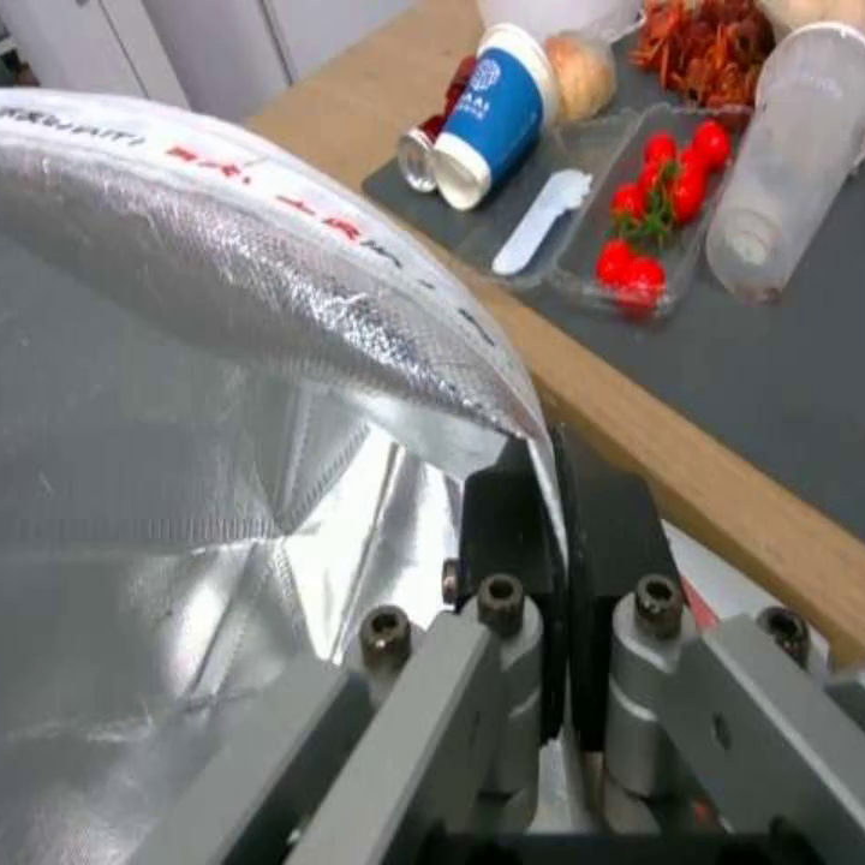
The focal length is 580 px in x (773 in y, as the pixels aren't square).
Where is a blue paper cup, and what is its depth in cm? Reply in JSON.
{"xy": [507, 106], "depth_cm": 51.9}
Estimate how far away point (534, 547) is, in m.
0.104
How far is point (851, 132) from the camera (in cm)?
37.3
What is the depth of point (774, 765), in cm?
6.9
